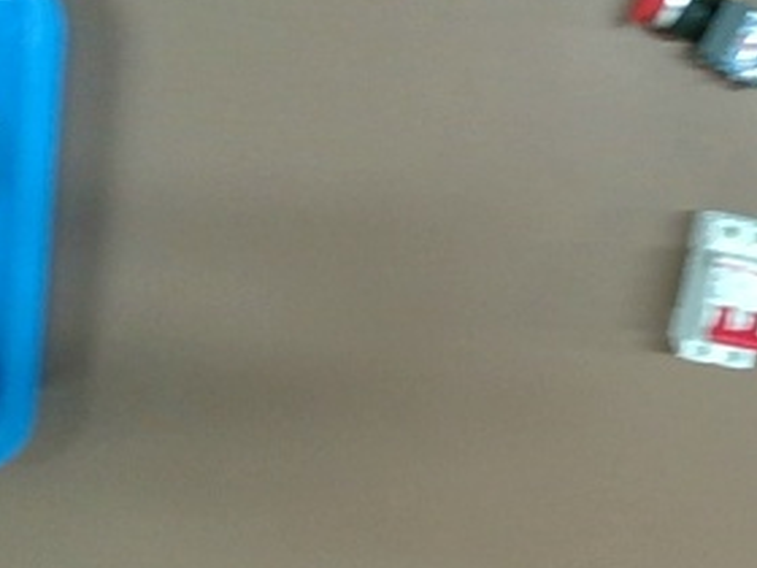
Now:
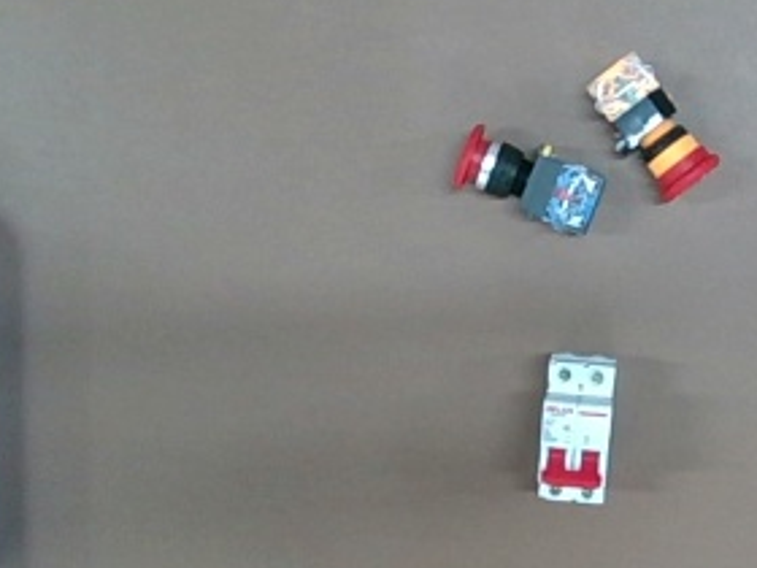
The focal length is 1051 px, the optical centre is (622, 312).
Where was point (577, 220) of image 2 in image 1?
[756, 72]
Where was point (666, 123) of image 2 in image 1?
out of view
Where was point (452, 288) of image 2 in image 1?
[608, 130]
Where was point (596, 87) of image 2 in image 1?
out of view
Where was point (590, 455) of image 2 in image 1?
[754, 317]
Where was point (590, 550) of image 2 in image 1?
[720, 419]
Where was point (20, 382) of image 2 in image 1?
[112, 182]
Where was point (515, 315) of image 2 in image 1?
[669, 166]
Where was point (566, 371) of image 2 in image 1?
[733, 229]
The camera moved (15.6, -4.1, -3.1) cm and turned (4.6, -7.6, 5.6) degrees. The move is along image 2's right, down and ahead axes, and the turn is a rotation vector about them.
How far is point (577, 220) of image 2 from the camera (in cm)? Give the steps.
In image 1: (756, 72)
Lens distortion: small
With the camera's turn undone = (756, 72) rotated by (-4.6, 7.6, -5.6) degrees = (877, 136)
Shift in x = 877 − 577 = 300 px
Pixels from centre = 877 − 622 = 255 px
Depth = (focal length × move right − pixels from centre × move ahead) / shift = (1051 × 15.6 − 255 × (-3.1)) / 300 = (16395.6 − (-790.5)) / 300 = 17186.1 / 300 = 57.3 cm
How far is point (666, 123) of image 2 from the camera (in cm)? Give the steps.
In image 1: out of view, so can't triangulate
Depth ≈ 55.7 cm
